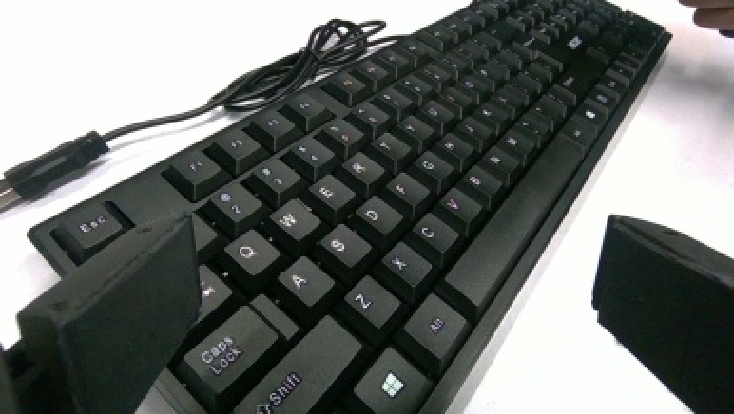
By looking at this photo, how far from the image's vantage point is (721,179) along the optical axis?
23.7 centimetres

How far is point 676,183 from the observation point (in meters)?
0.226

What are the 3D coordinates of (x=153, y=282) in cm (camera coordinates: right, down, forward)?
(-3.7, 1.3, 7.0)

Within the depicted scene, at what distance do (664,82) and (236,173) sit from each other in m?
0.322

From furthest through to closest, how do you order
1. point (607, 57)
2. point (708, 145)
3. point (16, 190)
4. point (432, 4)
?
point (432, 4) > point (607, 57) > point (708, 145) > point (16, 190)

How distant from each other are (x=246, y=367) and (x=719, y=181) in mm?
270

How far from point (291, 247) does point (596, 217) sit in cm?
14.6

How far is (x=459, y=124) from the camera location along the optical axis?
19.5cm

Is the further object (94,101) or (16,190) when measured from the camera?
(94,101)

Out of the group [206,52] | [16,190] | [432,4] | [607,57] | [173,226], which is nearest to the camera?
[173,226]

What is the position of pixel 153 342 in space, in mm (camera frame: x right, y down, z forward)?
(-37, 24, 71)

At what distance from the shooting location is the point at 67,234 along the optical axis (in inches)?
4.81

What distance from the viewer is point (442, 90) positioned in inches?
8.52

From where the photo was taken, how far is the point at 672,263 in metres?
0.064

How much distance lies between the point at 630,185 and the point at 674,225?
0.028 metres

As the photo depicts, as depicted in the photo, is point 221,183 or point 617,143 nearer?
point 221,183

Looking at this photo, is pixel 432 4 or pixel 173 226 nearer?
pixel 173 226

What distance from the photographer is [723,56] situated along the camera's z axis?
366 mm

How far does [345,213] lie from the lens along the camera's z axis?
0.151 m

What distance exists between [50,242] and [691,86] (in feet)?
1.326

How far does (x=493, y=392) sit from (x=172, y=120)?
16.6cm

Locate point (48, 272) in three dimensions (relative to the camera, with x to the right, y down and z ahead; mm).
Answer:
(-106, 22, 134)

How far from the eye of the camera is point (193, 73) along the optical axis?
0.713ft
